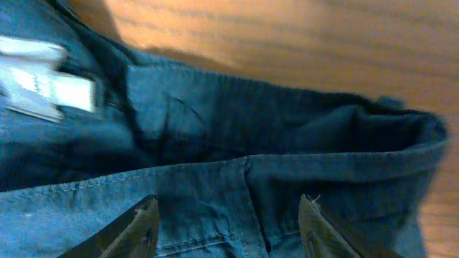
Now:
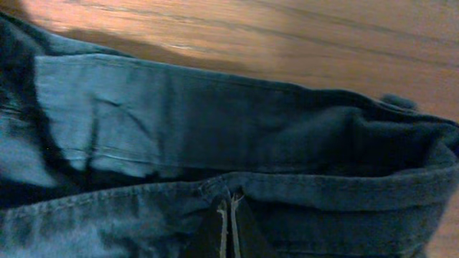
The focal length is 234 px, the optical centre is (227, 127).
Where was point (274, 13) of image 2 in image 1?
[299, 35]
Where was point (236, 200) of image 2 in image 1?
on the gripper
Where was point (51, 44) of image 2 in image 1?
[137, 58]
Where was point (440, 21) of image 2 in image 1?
[431, 41]
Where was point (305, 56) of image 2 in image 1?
[323, 67]
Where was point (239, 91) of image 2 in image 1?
[273, 93]
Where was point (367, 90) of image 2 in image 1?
[372, 94]
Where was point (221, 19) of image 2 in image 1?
[260, 40]
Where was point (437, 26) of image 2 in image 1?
[428, 44]
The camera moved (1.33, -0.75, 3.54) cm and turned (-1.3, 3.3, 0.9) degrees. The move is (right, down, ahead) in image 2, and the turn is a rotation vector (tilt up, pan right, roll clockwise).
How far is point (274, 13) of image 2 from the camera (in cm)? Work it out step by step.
In image 1: (299, 35)
Lens distortion: small
Without the rotation = (299, 35) rotated by (1.3, -3.3, -0.9) degrees = (284, 29)
Shift in y = 29 − 13 = 16 px
Pixels from centre = 29 − 127 = -98 px
Depth = (focal length × move down − pixels from centre × move ahead) / shift = (234 × (-0.75) − (-98) × 3.54) / 16 = (-175.5 − (-346.92)) / 16 = 171.42 / 16 = 10.7 cm
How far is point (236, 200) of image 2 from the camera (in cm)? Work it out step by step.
In image 1: it moves with the camera, so can't triangulate
Estimated depth ≈ 8.5 cm
